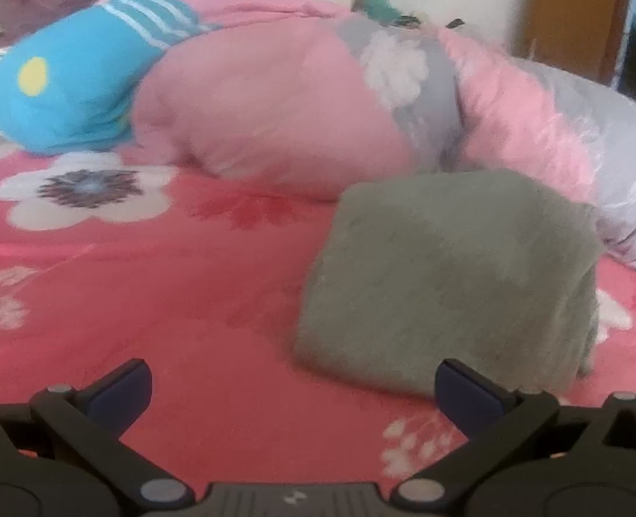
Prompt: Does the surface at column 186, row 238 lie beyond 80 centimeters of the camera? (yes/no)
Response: No

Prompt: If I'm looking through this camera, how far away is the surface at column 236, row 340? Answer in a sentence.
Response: The camera is separated from the surface at column 236, row 340 by 32.1 centimeters.

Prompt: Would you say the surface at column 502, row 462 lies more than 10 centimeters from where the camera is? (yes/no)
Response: No

